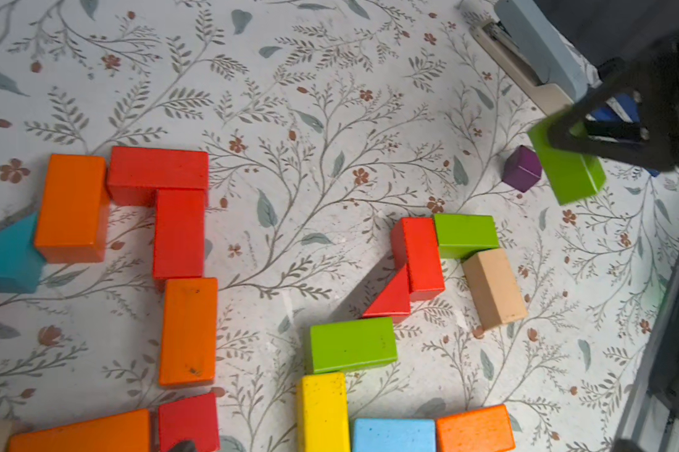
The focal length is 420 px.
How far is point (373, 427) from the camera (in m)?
0.269
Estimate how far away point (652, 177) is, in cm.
53.9
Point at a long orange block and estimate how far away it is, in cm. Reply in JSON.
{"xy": [75, 206], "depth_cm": 25.5}
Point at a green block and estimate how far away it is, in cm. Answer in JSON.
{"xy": [355, 345], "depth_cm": 28.5}
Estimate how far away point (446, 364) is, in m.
0.336
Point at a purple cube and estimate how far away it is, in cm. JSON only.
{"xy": [523, 168], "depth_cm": 41.6}
